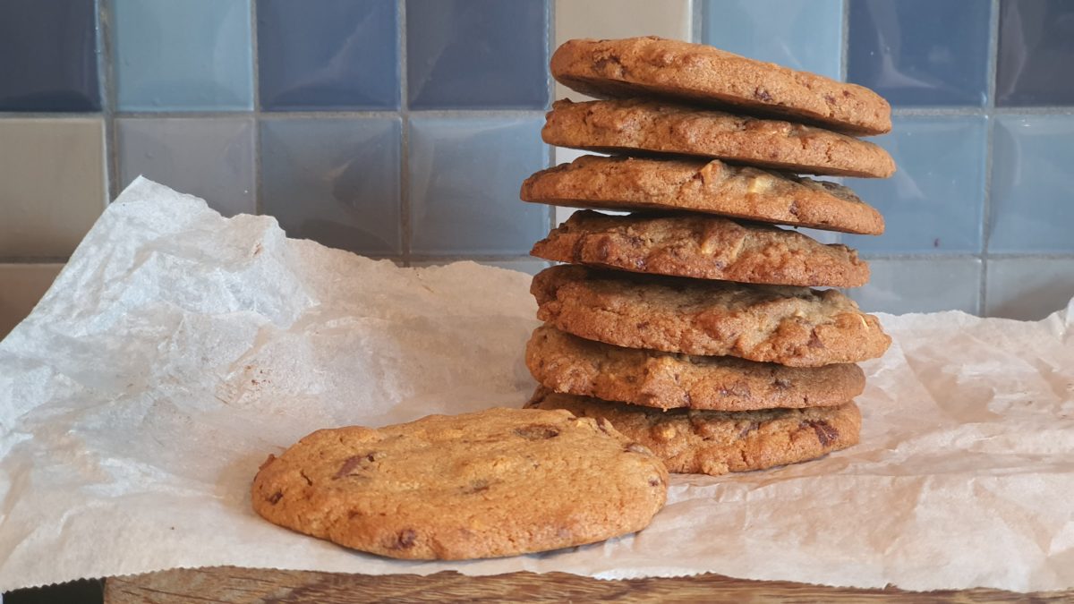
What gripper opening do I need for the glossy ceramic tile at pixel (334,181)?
5 cm
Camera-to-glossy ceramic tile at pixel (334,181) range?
50 cm
